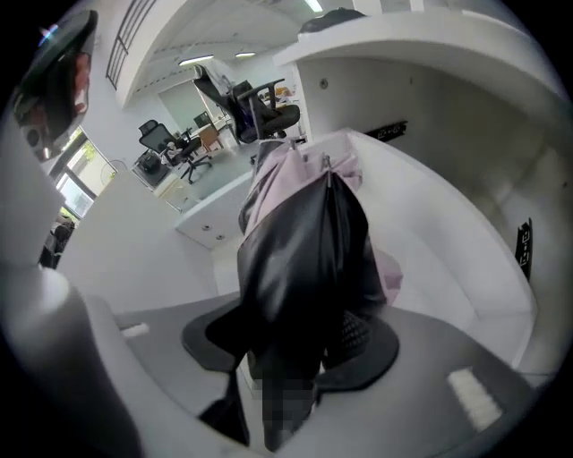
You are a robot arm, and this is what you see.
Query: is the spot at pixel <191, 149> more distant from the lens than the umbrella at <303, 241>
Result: yes
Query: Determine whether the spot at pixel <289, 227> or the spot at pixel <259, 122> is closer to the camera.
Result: spot at pixel <289, 227>
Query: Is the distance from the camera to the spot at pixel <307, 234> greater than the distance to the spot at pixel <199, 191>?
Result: no
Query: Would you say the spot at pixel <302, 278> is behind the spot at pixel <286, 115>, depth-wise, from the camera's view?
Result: no
